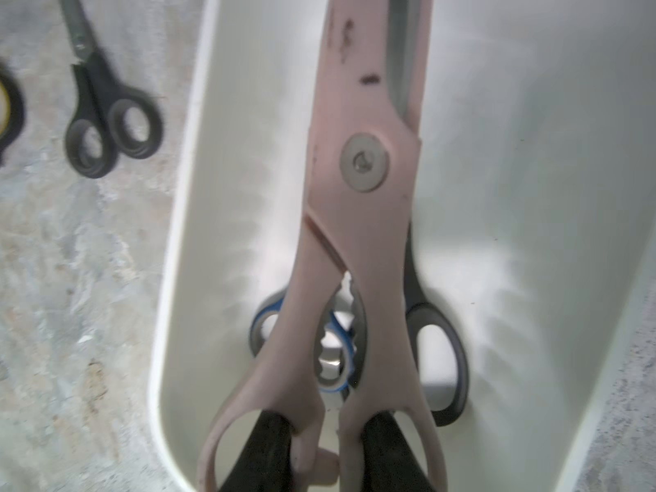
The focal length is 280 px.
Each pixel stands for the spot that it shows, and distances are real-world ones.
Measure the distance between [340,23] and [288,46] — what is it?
97 millimetres

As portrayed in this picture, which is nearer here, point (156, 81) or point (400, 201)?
point (400, 201)

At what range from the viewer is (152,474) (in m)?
0.202

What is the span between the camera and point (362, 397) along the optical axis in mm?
74

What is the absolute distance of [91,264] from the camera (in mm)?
185

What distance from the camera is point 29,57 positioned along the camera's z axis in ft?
0.561

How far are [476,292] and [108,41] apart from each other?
0.262 metres

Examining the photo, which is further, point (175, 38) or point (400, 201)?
point (175, 38)

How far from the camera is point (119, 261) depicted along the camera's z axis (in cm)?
18.3

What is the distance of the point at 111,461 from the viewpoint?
0.667 ft

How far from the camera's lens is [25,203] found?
0.602 feet

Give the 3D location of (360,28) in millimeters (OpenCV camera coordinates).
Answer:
(8, -51, 69)

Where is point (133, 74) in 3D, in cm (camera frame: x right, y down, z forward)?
(-12.1, -10.0, 16.7)

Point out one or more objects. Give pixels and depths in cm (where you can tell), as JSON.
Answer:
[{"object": "pink-handled scissors", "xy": [363, 162], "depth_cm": 7.4}, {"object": "storage box", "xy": [219, 255]}]

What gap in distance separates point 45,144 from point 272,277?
174mm

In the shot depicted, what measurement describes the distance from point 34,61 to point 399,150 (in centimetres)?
24.6

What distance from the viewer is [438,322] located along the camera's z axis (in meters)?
0.160

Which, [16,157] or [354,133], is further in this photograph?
[16,157]
